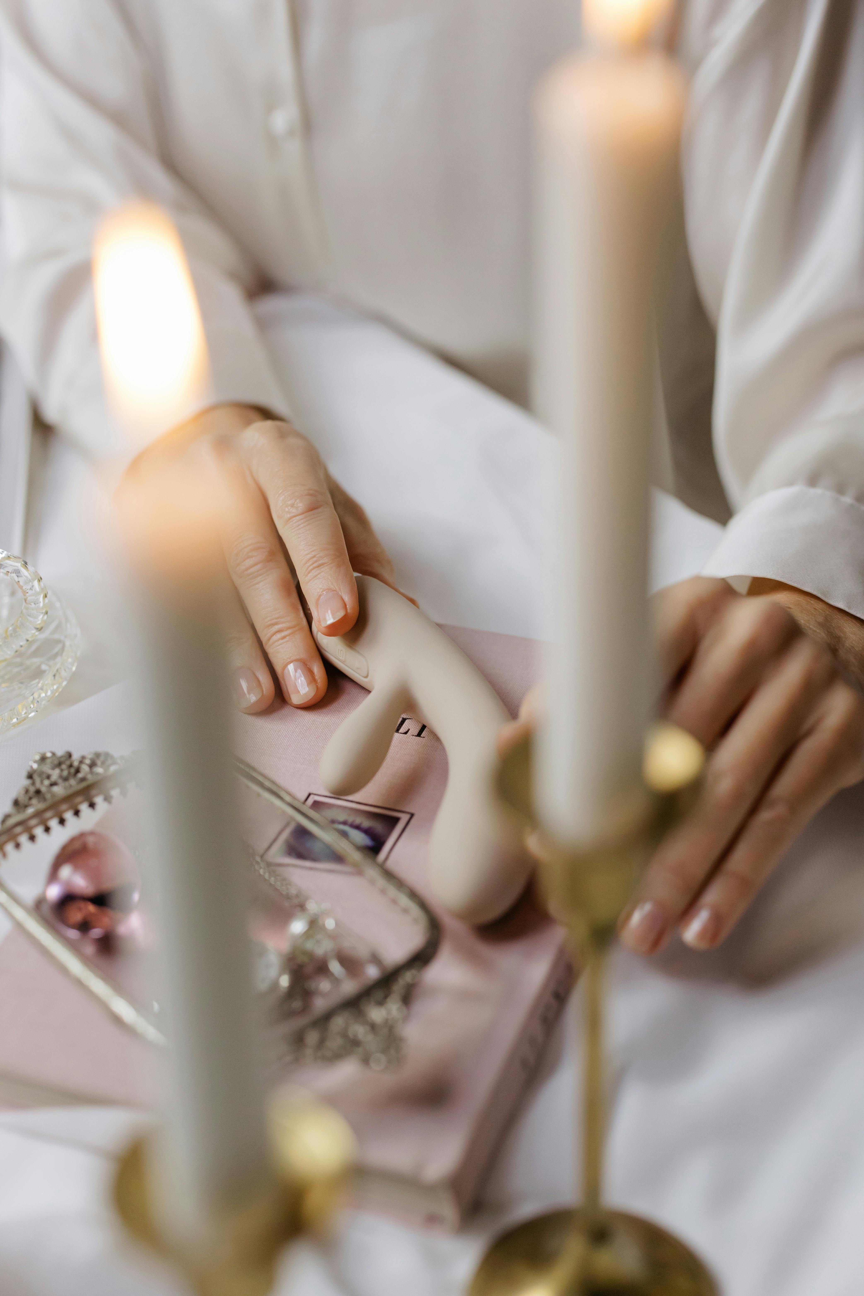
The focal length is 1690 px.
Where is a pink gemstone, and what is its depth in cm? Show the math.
Position in the image: (95, 888)
Edge pixels: (79, 832), (108, 936)
Apparent size = sqrt((108 - 79)^2 + (936 - 832)^2) = 108 px
True size: about 3.3 cm
Depth = focal length * true size / apparent size = 1690 * 3.3 / 108 = 51.6 cm
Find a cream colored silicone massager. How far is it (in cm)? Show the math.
Position in the image: (460, 726)
Edge pixels: (359, 576), (499, 915)
Apparent size = sqrt((499 - 359)^2 + (915 - 576)^2) = 367 px
True size: about 12.6 cm
Depth = focal length * true size / apparent size = 1690 * 12.6 / 367 = 58.0 cm
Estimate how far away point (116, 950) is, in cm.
50.0
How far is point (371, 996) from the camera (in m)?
0.475
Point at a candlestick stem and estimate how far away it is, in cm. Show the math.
Position in the image: (592, 1080)
Edge pixels: (590, 1225), (595, 940)
Apparent size = sqrt((595 - 590)^2 + (1225 - 940)^2) = 285 px
True size: about 6.4 cm
Depth = focal length * true size / apparent size = 1690 * 6.4 / 285 = 38.0 cm
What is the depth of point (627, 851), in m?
0.346
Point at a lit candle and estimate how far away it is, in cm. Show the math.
Position in the image: (187, 741)
Edge pixels: (140, 205), (210, 1239)
Apparent size = sqrt((210 - 140)^2 + (1239 - 205)^2) = 1036 px
True size: about 18.7 cm
Depth = focal length * true size / apparent size = 1690 * 18.7 / 1036 = 30.5 cm
